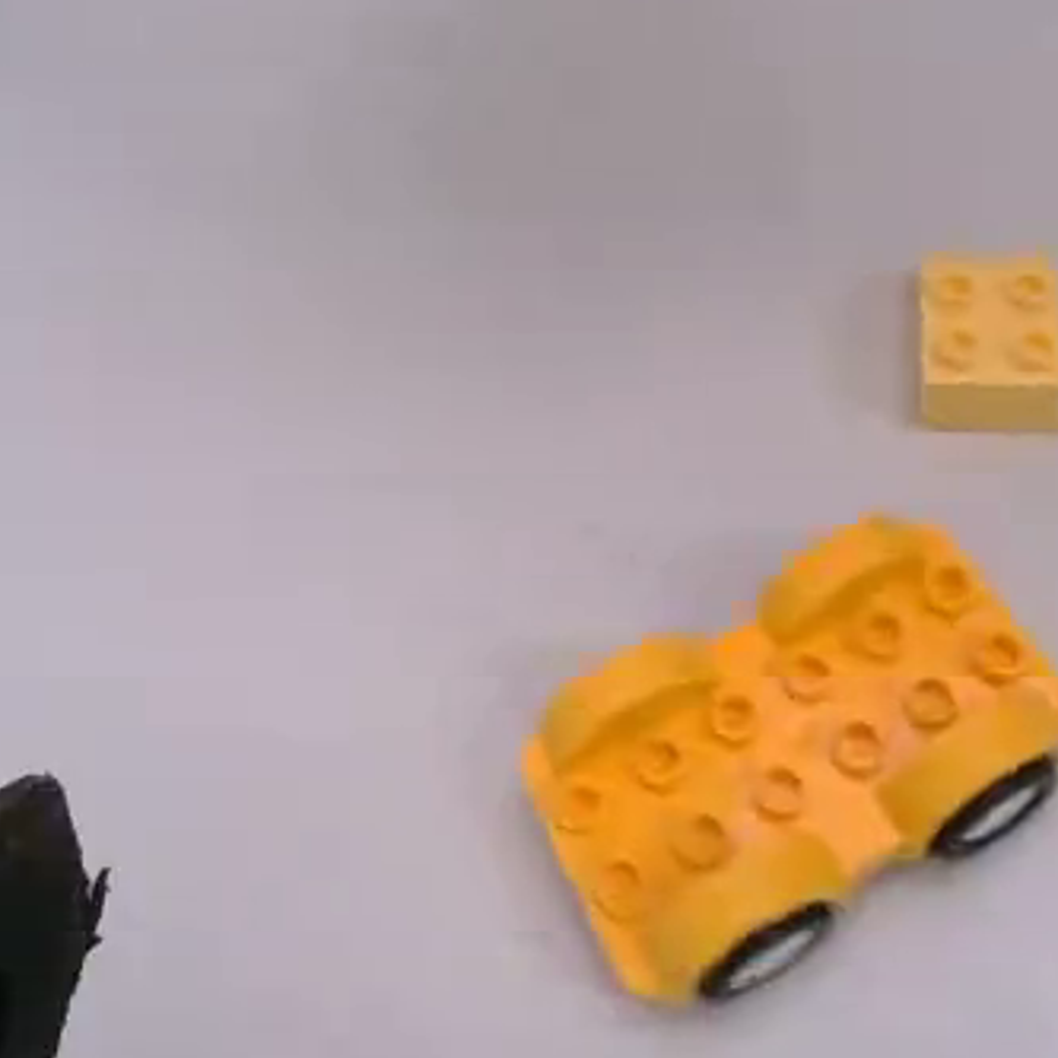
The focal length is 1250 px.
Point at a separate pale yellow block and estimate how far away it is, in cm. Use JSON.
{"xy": [996, 325], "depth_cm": 27.6}
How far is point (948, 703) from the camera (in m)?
0.224
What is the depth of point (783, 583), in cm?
23.9
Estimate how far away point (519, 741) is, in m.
0.253
